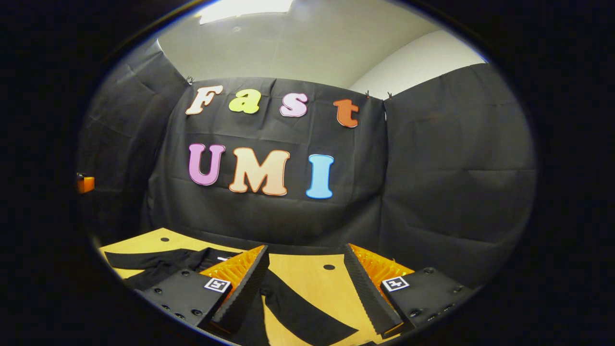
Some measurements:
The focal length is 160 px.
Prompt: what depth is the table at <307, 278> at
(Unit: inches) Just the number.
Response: 20.7

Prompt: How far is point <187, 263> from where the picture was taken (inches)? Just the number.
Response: 16.8

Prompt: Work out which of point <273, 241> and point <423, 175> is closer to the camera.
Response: point <423, 175>

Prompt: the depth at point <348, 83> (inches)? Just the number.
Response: 89.9

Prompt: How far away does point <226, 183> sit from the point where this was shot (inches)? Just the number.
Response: 35.9

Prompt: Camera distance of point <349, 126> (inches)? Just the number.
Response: 40.6

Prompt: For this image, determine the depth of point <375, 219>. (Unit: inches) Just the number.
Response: 39.2

